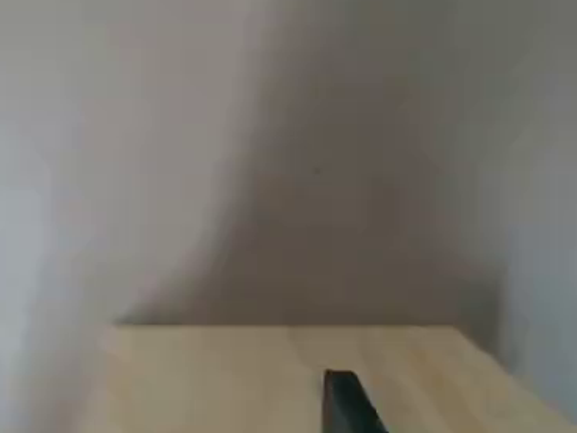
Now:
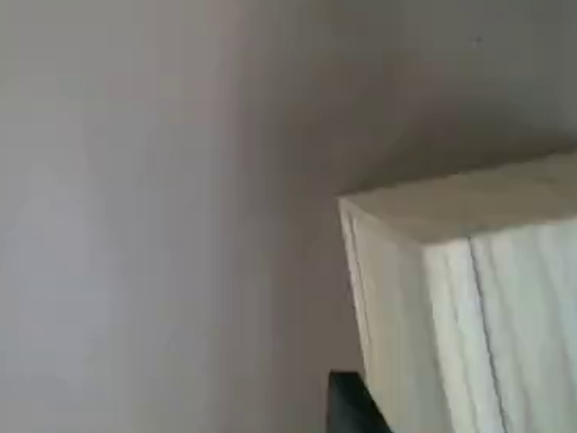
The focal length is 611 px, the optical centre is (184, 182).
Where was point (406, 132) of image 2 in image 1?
[210, 266]
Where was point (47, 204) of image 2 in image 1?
out of view
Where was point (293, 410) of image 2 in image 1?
out of view
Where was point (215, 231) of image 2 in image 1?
out of view
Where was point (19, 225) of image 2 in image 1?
out of view
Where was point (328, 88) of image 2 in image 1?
[120, 194]
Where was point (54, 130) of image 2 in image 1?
out of view
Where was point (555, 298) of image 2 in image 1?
out of view
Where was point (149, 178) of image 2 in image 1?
out of view
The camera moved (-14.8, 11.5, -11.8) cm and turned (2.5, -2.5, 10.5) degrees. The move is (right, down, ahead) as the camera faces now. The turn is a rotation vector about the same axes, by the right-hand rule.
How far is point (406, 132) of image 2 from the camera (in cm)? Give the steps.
Match in image 1: (210, 266)
Lens distortion: small
With the camera's turn undone = (210, 266) rotated by (-2.5, 2.5, -10.5) degrees = (254, 285)
Disparity in y = 285 − 132 = 153 px
Pixels from centre = 285 − 182 = 103 px
Depth = (focal length × move down − pixels from centre × move ahead) / disparity = (611 × 11.5 − 103 × (-11.8)) / 153 = (7026.5 − (-1215.4)) / 153 = 8241.9 / 153 = 53.9 cm
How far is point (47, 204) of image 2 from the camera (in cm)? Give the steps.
Match in image 1: out of view, so can't triangulate
Estimated depth ≈ 54.8 cm
